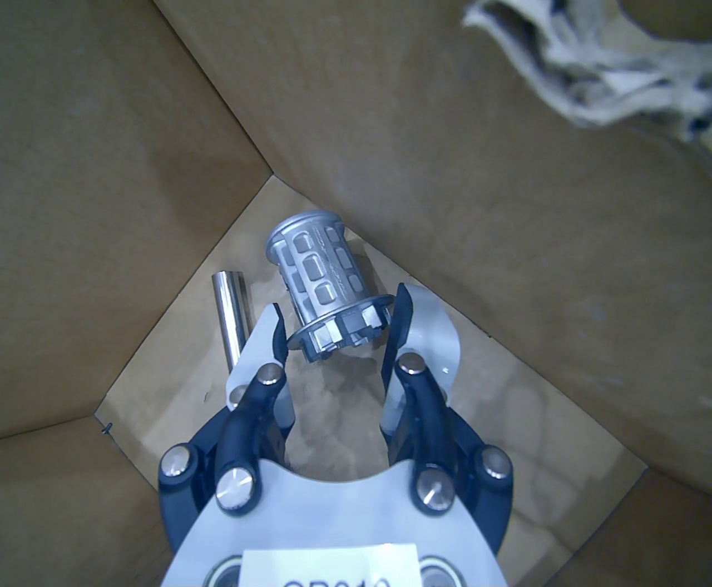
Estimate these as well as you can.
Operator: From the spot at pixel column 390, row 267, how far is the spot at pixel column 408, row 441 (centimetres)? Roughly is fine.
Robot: About 11 cm.
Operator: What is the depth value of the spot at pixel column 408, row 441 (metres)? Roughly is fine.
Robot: The spot at pixel column 408, row 441 sits about 0.07 m away.
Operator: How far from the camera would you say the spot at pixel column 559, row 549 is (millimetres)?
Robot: Close to 141 mm.
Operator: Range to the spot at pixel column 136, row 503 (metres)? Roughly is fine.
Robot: The spot at pixel column 136, row 503 sits about 0.16 m away.
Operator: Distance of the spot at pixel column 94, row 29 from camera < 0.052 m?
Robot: No
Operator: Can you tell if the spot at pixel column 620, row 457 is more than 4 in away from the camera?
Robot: Yes
